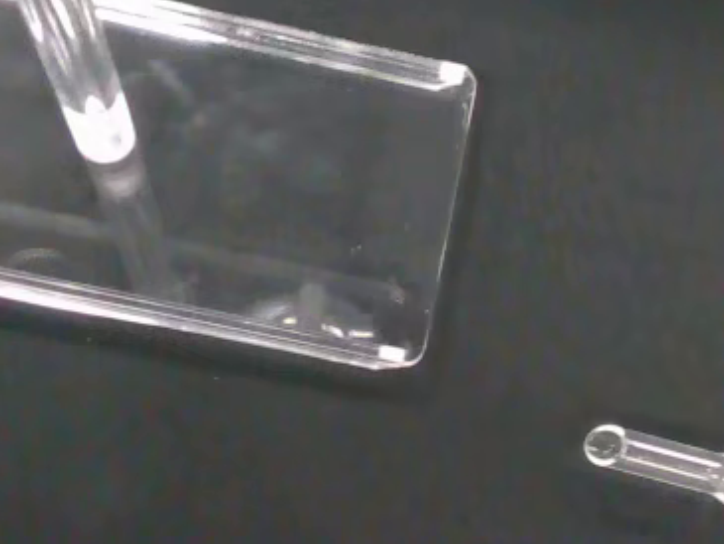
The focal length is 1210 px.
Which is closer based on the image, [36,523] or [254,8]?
[36,523]

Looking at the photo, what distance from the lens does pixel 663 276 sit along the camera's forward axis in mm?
351

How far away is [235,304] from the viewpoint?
342 millimetres

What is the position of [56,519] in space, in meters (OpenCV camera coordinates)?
(-0.077, 0.063, 0.321)

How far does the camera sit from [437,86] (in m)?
0.367

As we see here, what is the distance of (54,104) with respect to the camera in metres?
0.360

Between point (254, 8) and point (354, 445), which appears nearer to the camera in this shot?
point (354, 445)

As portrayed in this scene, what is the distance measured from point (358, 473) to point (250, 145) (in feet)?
0.332

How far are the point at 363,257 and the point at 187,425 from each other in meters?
0.067

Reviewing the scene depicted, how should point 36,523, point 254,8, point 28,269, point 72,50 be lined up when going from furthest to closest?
point 254,8 → point 28,269 → point 36,523 → point 72,50

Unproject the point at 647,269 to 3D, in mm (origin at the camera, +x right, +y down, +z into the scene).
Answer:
(84, -1, 352)

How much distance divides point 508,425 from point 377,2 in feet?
0.457

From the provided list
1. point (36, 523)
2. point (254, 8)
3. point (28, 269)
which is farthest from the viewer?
point (254, 8)

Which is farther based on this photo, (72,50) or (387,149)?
(387,149)

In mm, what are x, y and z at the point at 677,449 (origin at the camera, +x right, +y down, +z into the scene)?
(87, 49, 330)

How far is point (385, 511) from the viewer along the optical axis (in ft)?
1.066

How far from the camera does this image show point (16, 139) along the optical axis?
0.356 metres

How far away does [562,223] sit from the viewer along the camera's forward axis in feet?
1.166

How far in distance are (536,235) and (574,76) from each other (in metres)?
0.056

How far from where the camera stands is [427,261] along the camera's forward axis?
1.143 ft

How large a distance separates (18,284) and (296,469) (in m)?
0.091

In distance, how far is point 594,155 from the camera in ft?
1.192

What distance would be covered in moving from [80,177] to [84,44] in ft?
0.208
